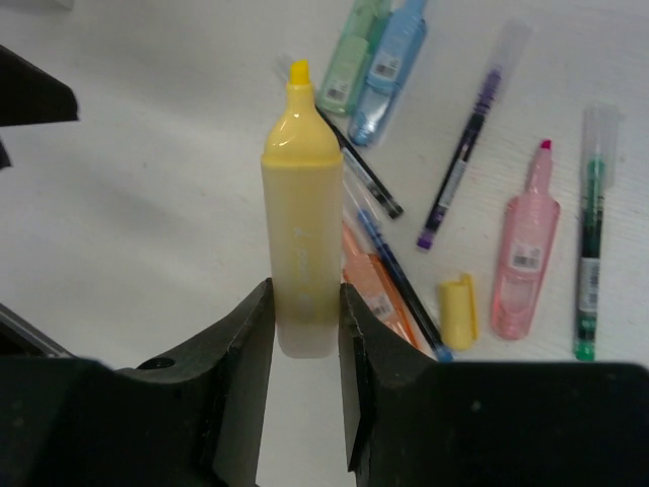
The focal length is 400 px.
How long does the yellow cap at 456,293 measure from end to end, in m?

0.040 m

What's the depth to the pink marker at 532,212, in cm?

22.2 cm

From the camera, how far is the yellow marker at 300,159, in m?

0.114 m

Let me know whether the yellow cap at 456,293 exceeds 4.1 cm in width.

nope

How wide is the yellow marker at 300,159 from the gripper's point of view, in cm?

2.3 cm

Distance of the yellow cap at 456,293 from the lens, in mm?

235 mm

